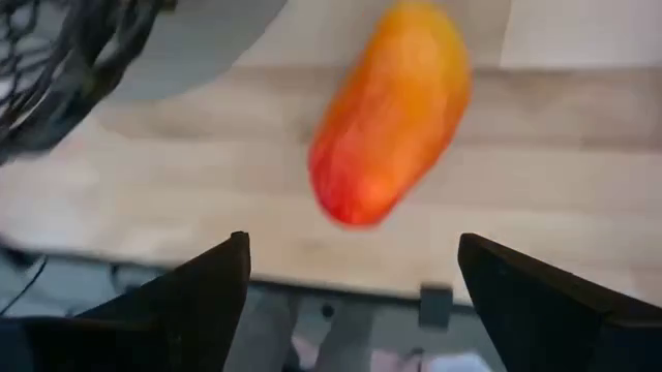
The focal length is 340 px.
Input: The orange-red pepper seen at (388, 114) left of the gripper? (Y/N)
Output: N
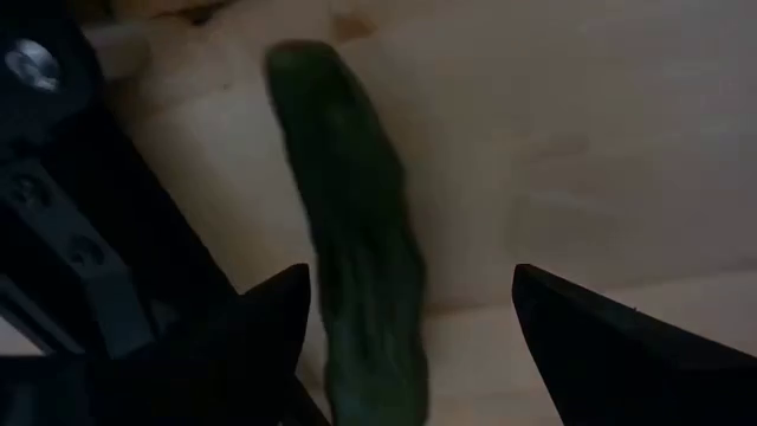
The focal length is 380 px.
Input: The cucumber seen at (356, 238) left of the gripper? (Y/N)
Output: Y
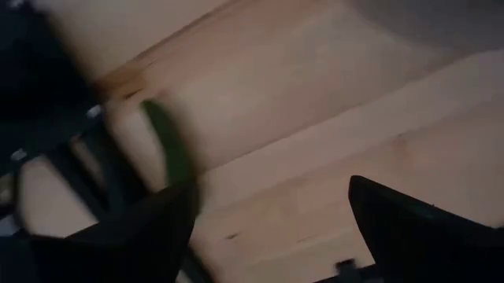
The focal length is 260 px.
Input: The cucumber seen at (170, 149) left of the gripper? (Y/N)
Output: Y
